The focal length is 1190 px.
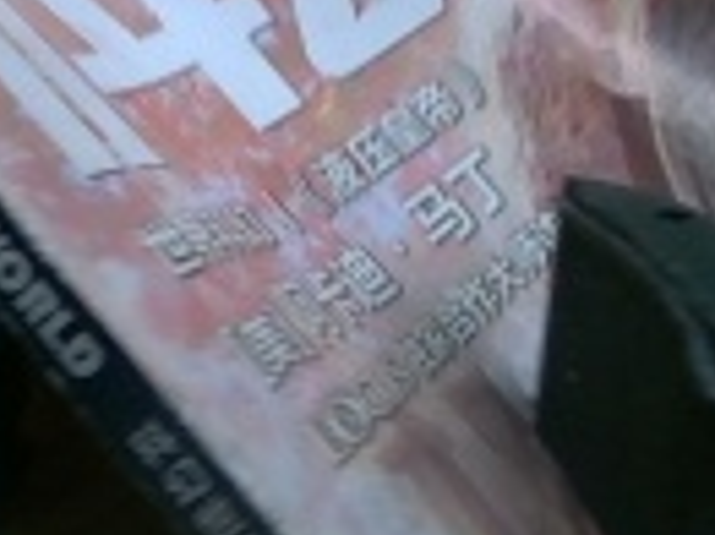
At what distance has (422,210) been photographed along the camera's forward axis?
0.429 feet

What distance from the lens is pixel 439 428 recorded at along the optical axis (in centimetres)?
9.6

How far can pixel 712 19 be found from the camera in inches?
5.82

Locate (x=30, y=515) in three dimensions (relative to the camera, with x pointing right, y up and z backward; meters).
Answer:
(-0.030, -0.023, -0.107)

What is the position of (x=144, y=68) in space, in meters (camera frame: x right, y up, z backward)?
(-0.022, 0.021, -0.122)

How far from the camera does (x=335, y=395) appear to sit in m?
0.10

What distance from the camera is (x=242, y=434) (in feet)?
0.30

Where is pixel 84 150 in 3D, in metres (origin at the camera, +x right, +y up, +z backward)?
(-0.024, 0.010, -0.103)

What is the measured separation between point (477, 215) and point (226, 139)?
3.0 cm

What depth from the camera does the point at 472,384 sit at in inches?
4.16

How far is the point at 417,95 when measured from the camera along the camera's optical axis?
0.445ft

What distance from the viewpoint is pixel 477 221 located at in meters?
0.13

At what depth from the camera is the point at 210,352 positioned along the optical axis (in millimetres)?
96
